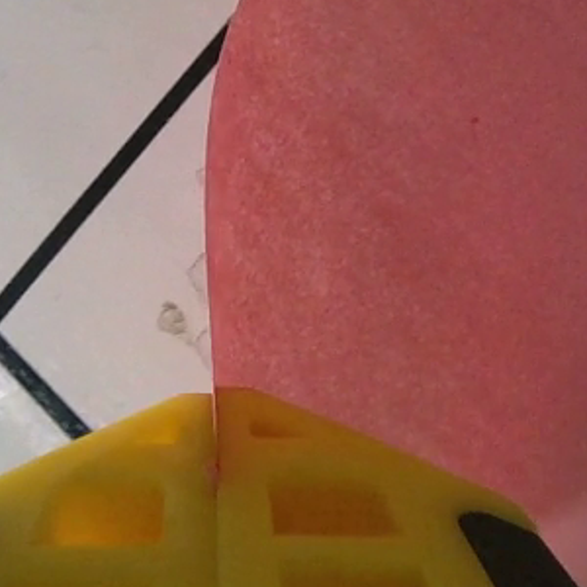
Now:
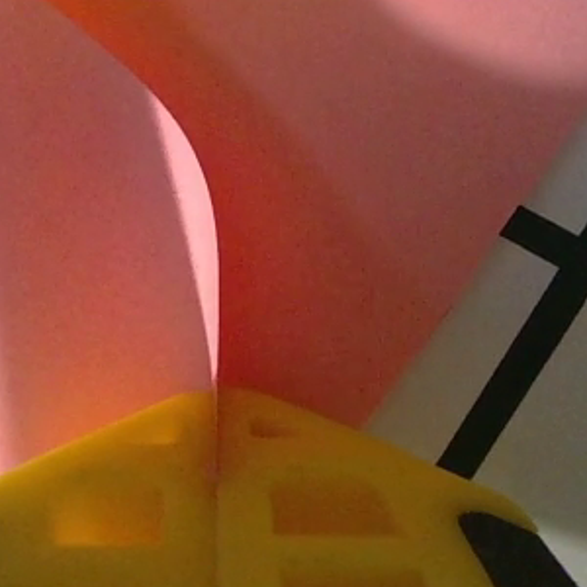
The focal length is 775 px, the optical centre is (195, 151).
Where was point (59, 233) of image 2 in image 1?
[409, 191]
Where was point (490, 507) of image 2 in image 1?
on the gripper
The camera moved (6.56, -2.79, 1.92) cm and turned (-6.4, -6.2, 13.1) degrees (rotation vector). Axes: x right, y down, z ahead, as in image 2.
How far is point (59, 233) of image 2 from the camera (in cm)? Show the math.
In image 1: (409, 191)
Lens distortion: small
Without the rotation = (409, 191) rotated by (6.4, 6.2, -13.1) degrees = (496, 43)
Disparity in x = 496 - 59 = 437 px
Pixels from centre = 496 - 195 = 301 px
Depth = (focal length × move right - pixels from centre × move ahead) / disparity = (775 × 6.56 - 301 × 1.92) / 437 = (5084 - 577.92) / 437 = 4506.08 / 437 = 10.3 cm
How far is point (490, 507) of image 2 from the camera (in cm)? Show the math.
In image 1: it moves with the camera, so can't triangulate
Estimated depth ≈ 6.3 cm
